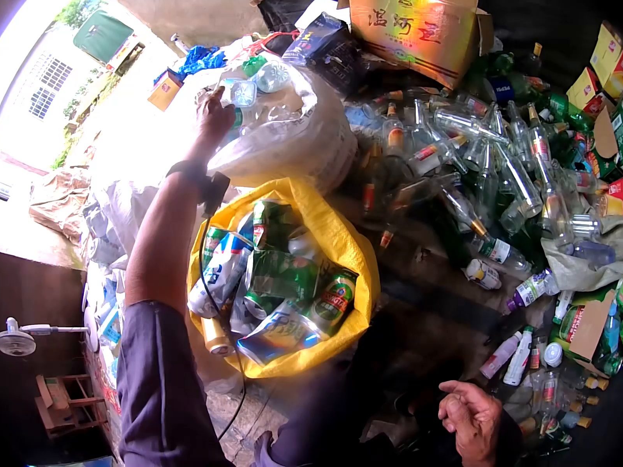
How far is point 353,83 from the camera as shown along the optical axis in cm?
75.8

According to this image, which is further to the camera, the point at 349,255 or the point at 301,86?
the point at 301,86

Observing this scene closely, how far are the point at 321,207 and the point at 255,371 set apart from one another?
1.026ft

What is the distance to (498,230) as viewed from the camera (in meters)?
0.614

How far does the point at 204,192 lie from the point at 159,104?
1.455 m

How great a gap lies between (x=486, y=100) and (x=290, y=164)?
80.7cm

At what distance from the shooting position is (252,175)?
1.656ft

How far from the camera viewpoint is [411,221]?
67.2 cm

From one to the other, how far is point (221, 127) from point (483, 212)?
2.282 feet

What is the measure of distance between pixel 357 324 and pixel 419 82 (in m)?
0.959

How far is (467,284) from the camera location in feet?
2.020

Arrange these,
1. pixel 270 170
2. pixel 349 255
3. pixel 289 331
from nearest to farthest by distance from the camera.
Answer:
pixel 349 255 → pixel 289 331 → pixel 270 170

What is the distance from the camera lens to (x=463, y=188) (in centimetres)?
64.8

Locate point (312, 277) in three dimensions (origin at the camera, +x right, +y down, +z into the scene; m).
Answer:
(0.001, 0.069, 0.372)

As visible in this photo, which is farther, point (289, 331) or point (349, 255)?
point (289, 331)

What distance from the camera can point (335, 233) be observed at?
35.1 centimetres

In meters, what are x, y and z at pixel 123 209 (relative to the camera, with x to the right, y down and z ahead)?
(-0.446, -0.057, 0.441)

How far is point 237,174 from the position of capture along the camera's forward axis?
48.4 centimetres

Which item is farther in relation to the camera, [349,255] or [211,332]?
[211,332]

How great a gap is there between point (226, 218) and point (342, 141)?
37.7 centimetres

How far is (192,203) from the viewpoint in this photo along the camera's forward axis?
0.919ft

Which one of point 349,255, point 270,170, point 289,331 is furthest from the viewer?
point 270,170

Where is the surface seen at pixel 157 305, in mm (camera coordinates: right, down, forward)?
(-147, 69, 187)
